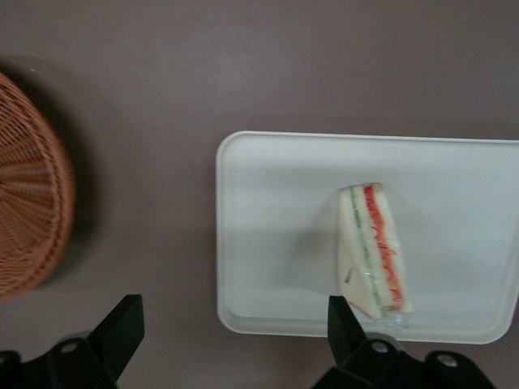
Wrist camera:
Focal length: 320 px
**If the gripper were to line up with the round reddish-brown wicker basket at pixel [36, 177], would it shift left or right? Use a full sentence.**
For alignment with the round reddish-brown wicker basket at pixel [36, 177], the direction of travel is left.

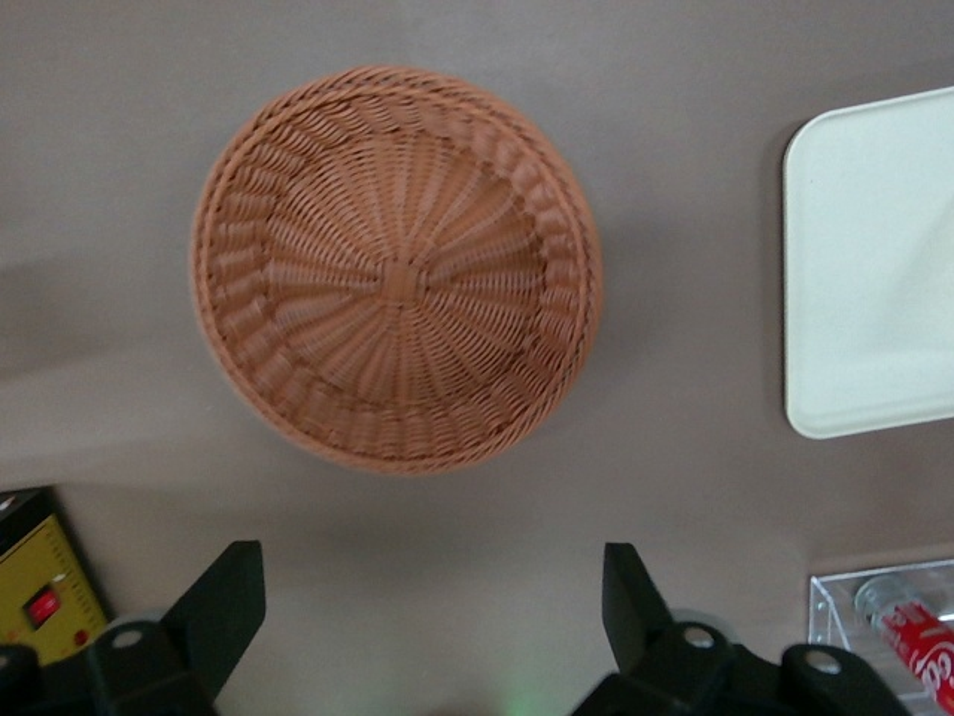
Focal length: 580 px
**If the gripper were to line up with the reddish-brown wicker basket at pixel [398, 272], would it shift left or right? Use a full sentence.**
For alignment with the reddish-brown wicker basket at pixel [398, 272], the direction of travel is left.

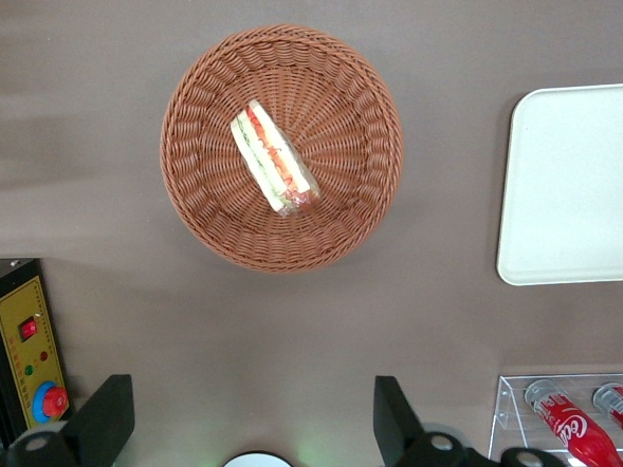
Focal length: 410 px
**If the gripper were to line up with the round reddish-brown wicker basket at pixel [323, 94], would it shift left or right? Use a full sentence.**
For alignment with the round reddish-brown wicker basket at pixel [323, 94], the direction of travel is right.

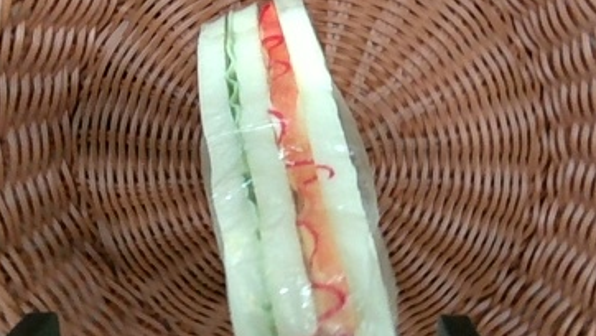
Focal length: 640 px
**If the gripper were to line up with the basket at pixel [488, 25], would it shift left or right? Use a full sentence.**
For alignment with the basket at pixel [488, 25], the direction of travel is right.

